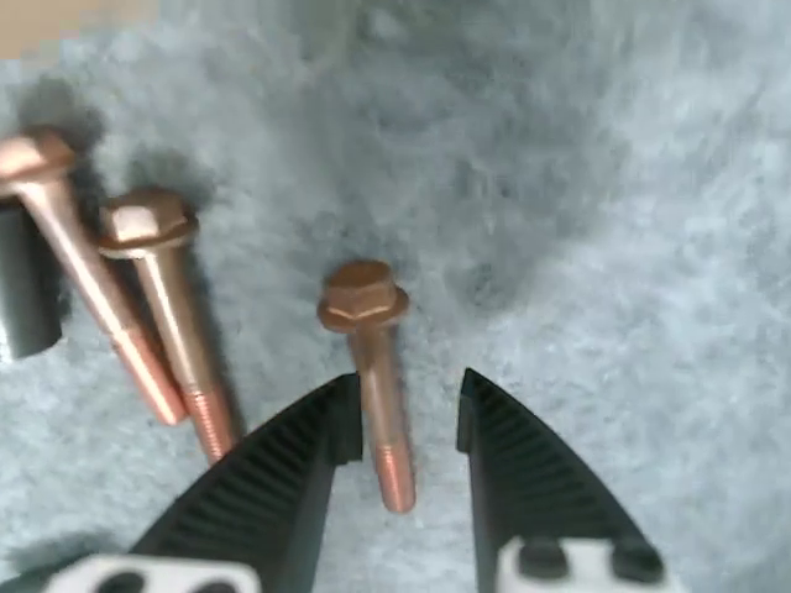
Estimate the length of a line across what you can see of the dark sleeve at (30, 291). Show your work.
Physical size: about 3.1 cm
Edge pixels: (30, 218), (30, 355)
Size in the image = 355 - 218 = 137 px
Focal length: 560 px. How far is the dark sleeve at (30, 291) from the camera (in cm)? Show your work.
Distance from the camera = focal length * physical size / size in the image = 560 * 3.1 / 137 = 12.7 cm
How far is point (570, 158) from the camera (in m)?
0.122
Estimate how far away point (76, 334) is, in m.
0.138
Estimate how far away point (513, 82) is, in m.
0.115
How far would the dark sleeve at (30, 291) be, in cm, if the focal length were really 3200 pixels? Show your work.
Distance from the camera = focal length * physical size / size in the image = 3200 * 3.1 / 137 = 72.4 cm
